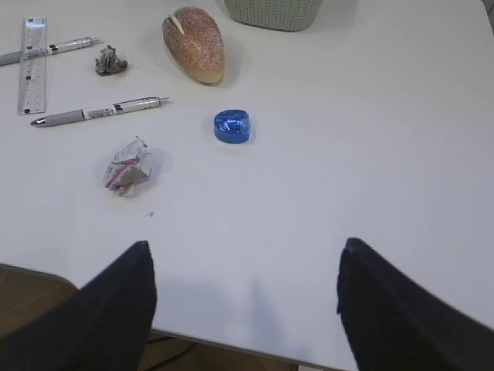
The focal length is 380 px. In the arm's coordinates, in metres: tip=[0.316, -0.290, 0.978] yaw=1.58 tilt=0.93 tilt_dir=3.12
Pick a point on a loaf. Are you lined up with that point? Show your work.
Loaf: pixel (191, 32)
Spot straight below the gripper: (230, 328)
Error right in the image ≈ -0.047 m
Error up in the image ≈ 0.316 m
Image right, in the arm's axes = (cos(yaw), sin(yaw)) = (cos(1.58), sin(1.58)) = (-0.009, 1.000)
Image up, in the arm's axes = (-sin(yaw), cos(yaw)) = (-1.000, -0.009)
Move = error right * image right + error up * image up = -0.047 * (-0.009, 1.000) + 0.316 * (-1.000, -0.009) = (-0.316, -0.050) m
Goal = tip + move = (0.316, -0.290) + (-0.316, -0.050) = (0.000, -0.340) m
Distance to move = sqrt((-0.316)^2 + (-0.050)^2) = 0.320 m
Lined up (within 0.02 m)? 0.320 >= 0.02, so no
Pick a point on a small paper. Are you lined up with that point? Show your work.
Small paper: pixel (129, 169)
Spot straight below the gripper: (230, 328)
Error right in the image ≈ -0.096 m
Error up in the image ≈ 0.138 m
Image right, in the arm's axes = (cos(yaw), sin(yaw)) = (cos(1.58), sin(1.58)) = (-0.009, 1.000)
Image up, in the arm's axes = (-sin(yaw), cos(yaw)) = (-1.000, -0.009)
Move = error right * image right + error up * image up = -0.096 * (-0.009, 1.000) + 0.138 * (-1.000, -0.009) = (-0.137, -0.097) m
Goal = tip + move = (0.316, -0.290) + (-0.137, -0.097) = (0.179, -0.387) m
Distance to move = sqrt((-0.137)^2 + (-0.097)^2) = 0.168 m
Lined up (within 0.02 m)? 0.168 >= 0.02, so no
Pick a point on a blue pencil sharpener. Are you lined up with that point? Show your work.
Blue pencil sharpener: pixel (232, 123)
Spot straight below the gripper: (230, 328)
Error right in the image ≈ 0.002 m
Error up in the image ≈ 0.203 m
Image right, in the arm's axes = (cos(yaw), sin(yaw)) = (cos(1.58), sin(1.58)) = (-0.009, 1.000)
Image up, in the arm's axes = (-sin(yaw), cos(yaw)) = (-1.000, -0.009)
Move = error right * image right + error up * image up = 0.002 * (-0.009, 1.000) + 0.203 * (-1.000, -0.009) = (-0.203, 0.000) m
Goal = tip + move = (0.316, -0.290) + (-0.203, 0.000) = (0.113, -0.290) m
Distance to move = sqrt((-0.203)^2 + 0.000^2) = 0.203 m
Lined up (within 0.02 m)? 0.203 >= 0.02, so no
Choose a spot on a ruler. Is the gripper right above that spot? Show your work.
Ruler: pixel (32, 102)
Spot straight below the gripper: (230, 328)
Error right in the image ≈ -0.226 m
Error up in the image ≈ 0.246 m
Image right, in the arm's axes = (cos(yaw), sin(yaw)) = (cos(1.58), sin(1.58)) = (-0.009, 1.000)
Image up, in the arm's axes = (-sin(yaw), cos(yaw)) = (-1.000, -0.009)
Move = error right * image right + error up * image up = -0.226 * (-0.009, 1.000) + 0.246 * (-1.000, -0.009) = (-0.244, -0.228) m
Goal = tip + move = (0.316, -0.290) + (-0.244, -0.228) = (0.072, -0.518) m
Distance to move = sqrt((-0.244)^2 + (-0.228)^2) = 0.334 m
Lined up (within 0.02 m)? 0.334 >= 0.02, so no
